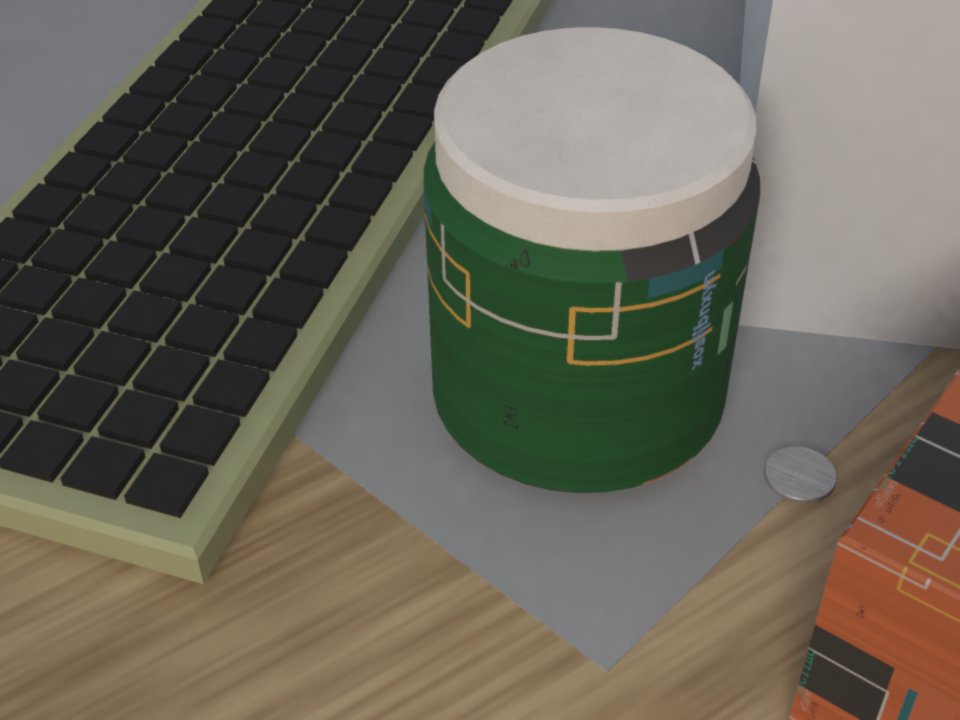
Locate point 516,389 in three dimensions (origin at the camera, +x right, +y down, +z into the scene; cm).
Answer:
(0.9, 0.8, 34.8)

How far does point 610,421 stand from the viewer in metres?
0.35

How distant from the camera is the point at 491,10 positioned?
0.53 meters

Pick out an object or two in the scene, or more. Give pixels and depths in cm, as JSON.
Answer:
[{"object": "jar", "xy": [587, 254], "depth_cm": 31.7}]

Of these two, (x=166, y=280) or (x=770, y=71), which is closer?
(x=770, y=71)

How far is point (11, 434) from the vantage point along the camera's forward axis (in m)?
0.37

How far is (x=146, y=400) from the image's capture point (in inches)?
14.96

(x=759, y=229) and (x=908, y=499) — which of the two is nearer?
(x=908, y=499)

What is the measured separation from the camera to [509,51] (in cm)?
35.2

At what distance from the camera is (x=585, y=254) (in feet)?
1.04

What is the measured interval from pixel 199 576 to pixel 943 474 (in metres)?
0.18

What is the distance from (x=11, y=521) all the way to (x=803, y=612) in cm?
20.9

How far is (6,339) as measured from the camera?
1.307 ft

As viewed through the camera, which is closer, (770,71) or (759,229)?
(770,71)

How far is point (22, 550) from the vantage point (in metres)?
0.36

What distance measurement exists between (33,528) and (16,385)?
4.5 centimetres

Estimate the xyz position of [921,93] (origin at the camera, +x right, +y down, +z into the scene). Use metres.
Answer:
(0.116, -0.070, 0.359)

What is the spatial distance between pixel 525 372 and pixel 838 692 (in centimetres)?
10.6
